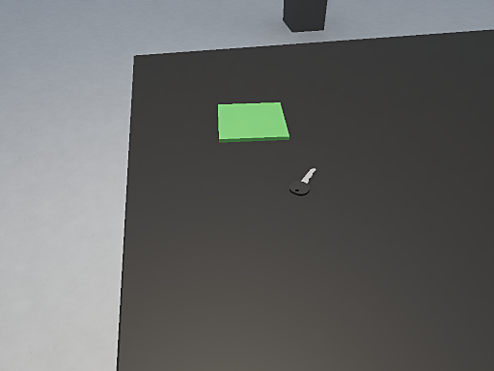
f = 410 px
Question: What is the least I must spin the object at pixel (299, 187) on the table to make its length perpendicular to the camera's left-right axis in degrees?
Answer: 32

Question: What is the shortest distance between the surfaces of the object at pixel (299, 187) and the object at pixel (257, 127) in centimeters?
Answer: 6.4

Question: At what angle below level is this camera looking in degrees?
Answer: 40

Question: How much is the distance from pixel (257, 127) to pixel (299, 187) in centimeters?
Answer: 12.3

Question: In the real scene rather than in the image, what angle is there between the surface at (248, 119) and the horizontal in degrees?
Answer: 0

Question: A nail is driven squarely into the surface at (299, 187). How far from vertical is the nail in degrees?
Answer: 1

